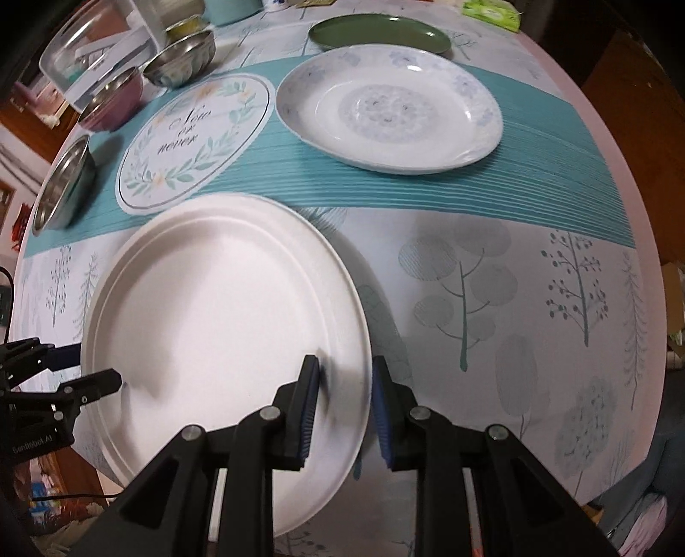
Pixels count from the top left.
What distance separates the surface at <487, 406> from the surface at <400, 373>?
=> around 6.2 centimetres
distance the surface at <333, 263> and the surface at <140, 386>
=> around 16.7 centimetres
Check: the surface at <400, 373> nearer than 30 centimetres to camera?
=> yes
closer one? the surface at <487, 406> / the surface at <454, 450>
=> the surface at <454, 450>
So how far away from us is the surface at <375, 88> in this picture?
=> around 17.9 centimetres
